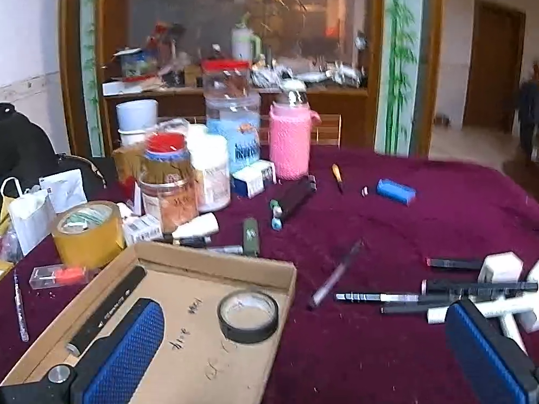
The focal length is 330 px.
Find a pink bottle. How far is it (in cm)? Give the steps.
Position in the image: (289, 141)
Edges: (269, 129), (311, 132)
Span in the image = sqrt((311 - 269)**2 + (132 - 129)**2) = 42 px
Physical span ~ 7.9 cm
Distance = focal length * physical span / span in the image = 330 * 7.9 / 42 = 62.1 cm
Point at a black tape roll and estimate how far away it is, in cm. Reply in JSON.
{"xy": [248, 316], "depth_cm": 30.8}
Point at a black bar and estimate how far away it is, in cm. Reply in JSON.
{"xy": [293, 198], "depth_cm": 55.1}
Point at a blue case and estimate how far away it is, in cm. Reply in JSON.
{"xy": [395, 191], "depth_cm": 58.9}
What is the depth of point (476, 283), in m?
0.338
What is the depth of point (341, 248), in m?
0.444
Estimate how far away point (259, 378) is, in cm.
25.0
